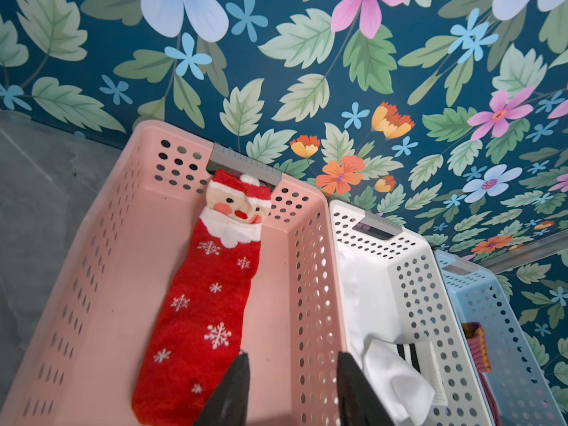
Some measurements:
Query: State the distance between the gripper fingertips and the pink basket at column 68, row 403. Report lengths in cm. Answer in a sentence.
Result: It's 19.4 cm.
Query: What's the fingertip-to-target distance if the target is the red Santa sock at column 194, row 344? Report lengths in cm. Answer in a sentence.
Result: The red Santa sock at column 194, row 344 is 16.6 cm away.
